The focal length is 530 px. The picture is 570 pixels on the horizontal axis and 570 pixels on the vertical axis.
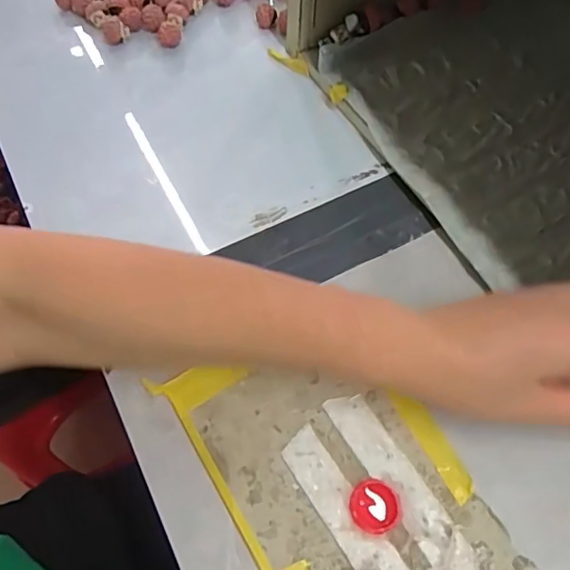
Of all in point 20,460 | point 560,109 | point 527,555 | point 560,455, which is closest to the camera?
point 527,555

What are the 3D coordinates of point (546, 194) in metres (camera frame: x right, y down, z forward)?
(0.184, -0.063, 0.384)

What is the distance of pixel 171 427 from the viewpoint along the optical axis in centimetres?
30.8

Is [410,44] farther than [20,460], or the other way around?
[20,460]

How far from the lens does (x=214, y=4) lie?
49.1cm

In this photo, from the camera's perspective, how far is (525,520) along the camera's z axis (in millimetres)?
290

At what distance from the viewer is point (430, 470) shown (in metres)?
0.30

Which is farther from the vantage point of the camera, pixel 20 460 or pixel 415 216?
pixel 20 460

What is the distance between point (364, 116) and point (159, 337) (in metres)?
0.25

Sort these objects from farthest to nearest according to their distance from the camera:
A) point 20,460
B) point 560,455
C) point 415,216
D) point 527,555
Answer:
point 20,460, point 415,216, point 560,455, point 527,555

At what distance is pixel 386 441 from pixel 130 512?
1.032 ft

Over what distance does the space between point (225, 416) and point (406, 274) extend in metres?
0.16

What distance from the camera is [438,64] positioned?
1.468 ft

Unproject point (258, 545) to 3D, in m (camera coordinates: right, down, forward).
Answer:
(-0.015, 0.140, 0.280)

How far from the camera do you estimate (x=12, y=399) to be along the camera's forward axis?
0.58 m

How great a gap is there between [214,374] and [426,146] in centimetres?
22.9

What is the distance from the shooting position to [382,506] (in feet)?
0.94

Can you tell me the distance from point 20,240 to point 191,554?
0.607 ft

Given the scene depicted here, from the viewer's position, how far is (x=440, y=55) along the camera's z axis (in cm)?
45.0

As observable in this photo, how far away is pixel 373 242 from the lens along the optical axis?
1.242 feet

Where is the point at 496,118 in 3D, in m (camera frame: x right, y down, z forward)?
(0.163, -0.128, 0.419)

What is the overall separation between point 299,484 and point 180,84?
344mm
